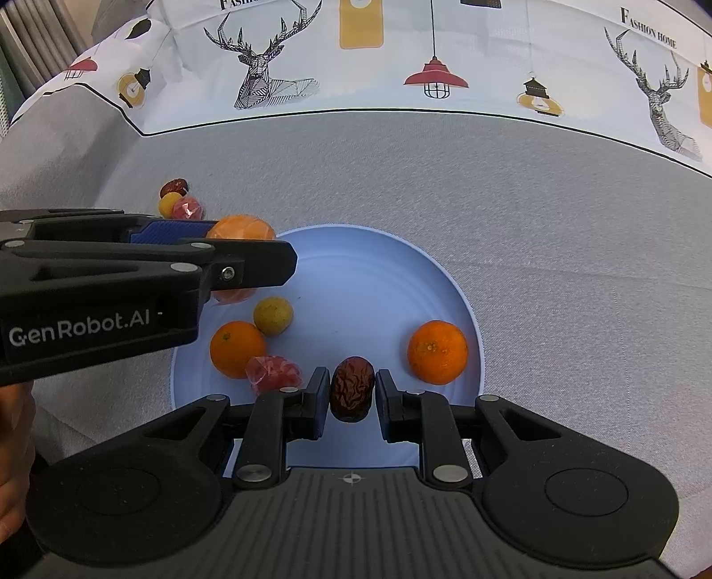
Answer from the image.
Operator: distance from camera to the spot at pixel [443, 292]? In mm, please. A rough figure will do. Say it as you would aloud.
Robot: Two hundred ten millimetres
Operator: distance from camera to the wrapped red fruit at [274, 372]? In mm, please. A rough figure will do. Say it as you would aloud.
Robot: One hundred eighty-six millimetres
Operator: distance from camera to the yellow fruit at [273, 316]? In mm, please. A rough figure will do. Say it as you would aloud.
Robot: Two hundred seventeen millimetres
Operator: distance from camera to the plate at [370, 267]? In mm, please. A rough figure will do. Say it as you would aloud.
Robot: Two hundred thirty-seven millimetres
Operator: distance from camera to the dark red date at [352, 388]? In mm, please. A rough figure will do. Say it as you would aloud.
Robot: One hundred twenty-eight millimetres
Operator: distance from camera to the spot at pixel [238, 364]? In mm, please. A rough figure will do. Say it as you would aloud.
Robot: One hundred ninety-eight millimetres
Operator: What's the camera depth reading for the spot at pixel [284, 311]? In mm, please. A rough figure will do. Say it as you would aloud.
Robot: Two hundred twenty millimetres
